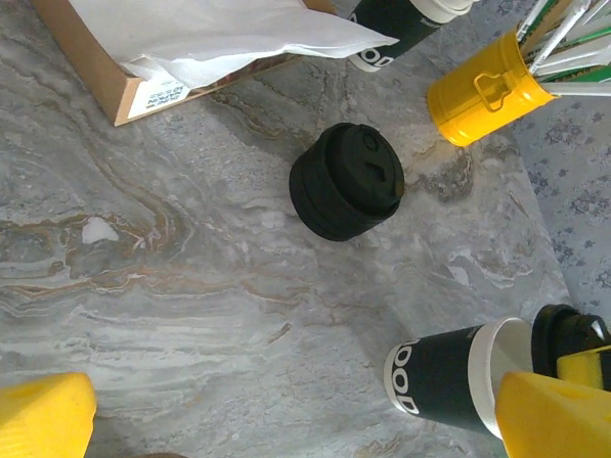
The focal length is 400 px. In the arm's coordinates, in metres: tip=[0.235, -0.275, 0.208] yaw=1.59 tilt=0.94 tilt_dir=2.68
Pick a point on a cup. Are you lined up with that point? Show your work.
Cup: pixel (441, 377)
Where the gripper would land if lowered straight down: (128, 392)
Error right in the image ≈ 0.202 m
Error up in the image ≈ 0.010 m
Image right, in the arm's axes = (cos(yaw), sin(yaw)) = (cos(1.59), sin(1.59)) = (-0.019, 1.000)
Image up, in the arm's axes = (-sin(yaw), cos(yaw)) = (-1.000, -0.019)
Move = error right · image right + error up · image up = 0.202 · (-0.019, 1.000) + 0.010 · (-1.000, -0.019) = (-0.014, 0.202) m
Goal = tip + move = (0.235, -0.275) + (-0.014, 0.202) = (0.221, -0.073) m
Distance to move = √((-0.014)² + 0.202²) = 0.202 m
Lined up (within 0.02 m)? 0.202 ≥ 0.02, so no
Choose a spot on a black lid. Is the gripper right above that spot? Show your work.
Black lid: pixel (562, 332)
Where the gripper would land if lowered straight down: (128, 392)
Error right in the image ≈ 0.221 m
Error up in the image ≈ 0.035 m
Image right, in the arm's axes = (cos(yaw), sin(yaw)) = (cos(1.59), sin(1.59)) = (-0.019, 1.000)
Image up, in the arm's axes = (-sin(yaw), cos(yaw)) = (-1.000, -0.019)
Move = error right · image right + error up · image up = 0.221 · (-0.019, 1.000) + 0.035 · (-1.000, -0.019) = (-0.039, 0.220) m
Goal = tip + move = (0.235, -0.275) + (-0.039, 0.220) = (0.196, -0.055) m
Distance to move = √((-0.039)² + 0.220²) = 0.223 m
Lined up (within 0.02 m)? 0.223 ≥ 0.02, so no
